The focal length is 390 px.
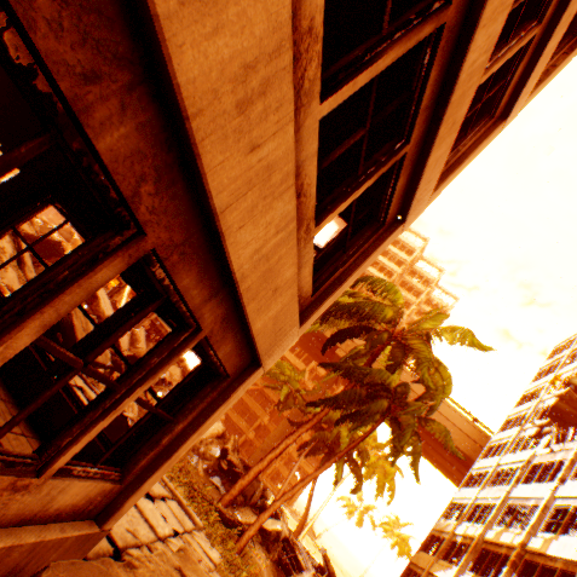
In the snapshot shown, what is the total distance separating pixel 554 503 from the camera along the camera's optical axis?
19.9 m

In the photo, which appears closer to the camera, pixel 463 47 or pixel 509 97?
pixel 463 47

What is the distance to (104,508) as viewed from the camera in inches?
165

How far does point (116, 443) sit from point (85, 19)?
3486mm

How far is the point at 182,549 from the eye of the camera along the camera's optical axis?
5.43 m

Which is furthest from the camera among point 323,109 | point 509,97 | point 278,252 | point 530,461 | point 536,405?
point 536,405

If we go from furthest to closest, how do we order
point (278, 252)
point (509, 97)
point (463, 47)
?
point (509, 97), point (463, 47), point (278, 252)

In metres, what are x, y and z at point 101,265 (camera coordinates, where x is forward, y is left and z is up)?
(2.00, 0.99, 0.13)

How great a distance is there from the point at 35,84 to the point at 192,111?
0.58m

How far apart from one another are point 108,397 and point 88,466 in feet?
3.19

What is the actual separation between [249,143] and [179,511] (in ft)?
28.9

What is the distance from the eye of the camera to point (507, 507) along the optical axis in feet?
79.2

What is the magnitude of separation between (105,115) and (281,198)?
4.45 ft

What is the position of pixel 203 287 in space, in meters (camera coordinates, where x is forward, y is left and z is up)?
(2.88, 0.64, 0.02)

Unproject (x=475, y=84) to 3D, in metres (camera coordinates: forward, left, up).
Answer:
(4.31, -2.08, 2.29)

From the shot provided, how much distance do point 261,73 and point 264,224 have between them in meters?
1.07

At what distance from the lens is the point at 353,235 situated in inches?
227

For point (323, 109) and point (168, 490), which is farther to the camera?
point (168, 490)

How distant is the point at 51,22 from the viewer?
1175mm

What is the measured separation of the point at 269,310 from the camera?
12.6 ft

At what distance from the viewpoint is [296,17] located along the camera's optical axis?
76.0 inches

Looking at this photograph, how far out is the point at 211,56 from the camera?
1538mm

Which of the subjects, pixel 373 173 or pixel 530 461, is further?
pixel 530 461
